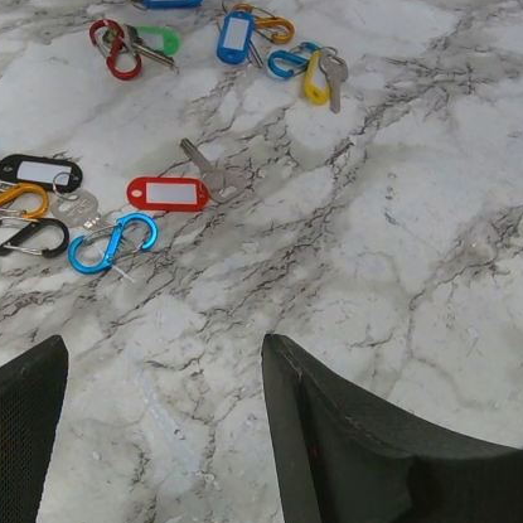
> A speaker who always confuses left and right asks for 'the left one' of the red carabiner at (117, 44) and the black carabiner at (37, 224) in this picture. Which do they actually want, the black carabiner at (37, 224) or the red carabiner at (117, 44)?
the red carabiner
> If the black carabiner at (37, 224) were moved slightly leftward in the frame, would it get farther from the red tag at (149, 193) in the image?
yes
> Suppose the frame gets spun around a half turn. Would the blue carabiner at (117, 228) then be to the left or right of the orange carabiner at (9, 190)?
left
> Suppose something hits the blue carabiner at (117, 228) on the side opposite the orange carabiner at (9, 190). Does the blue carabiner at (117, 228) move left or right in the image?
left
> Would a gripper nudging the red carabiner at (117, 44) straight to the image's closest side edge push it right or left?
left
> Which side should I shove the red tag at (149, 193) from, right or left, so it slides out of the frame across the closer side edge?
right
